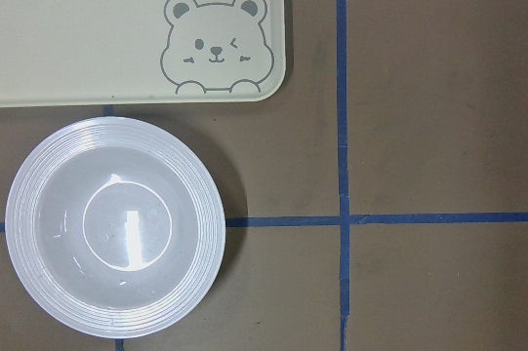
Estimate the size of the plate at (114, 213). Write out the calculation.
True span ≈ 22.2 cm
Edges: (115, 117), (115, 337)
Apparent span = 337 - 117 = 220 px
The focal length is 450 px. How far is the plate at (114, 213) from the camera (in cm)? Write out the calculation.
Depth = focal length · true span / apparent span = 450 · 22.2 / 220 = 45.4 cm
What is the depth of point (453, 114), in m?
0.46
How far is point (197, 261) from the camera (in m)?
0.46
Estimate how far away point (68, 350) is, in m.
0.49
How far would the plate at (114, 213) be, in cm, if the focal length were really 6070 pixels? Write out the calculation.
Depth = focal length · true span / apparent span = 6070 · 22.2 / 220 = 612.5 cm
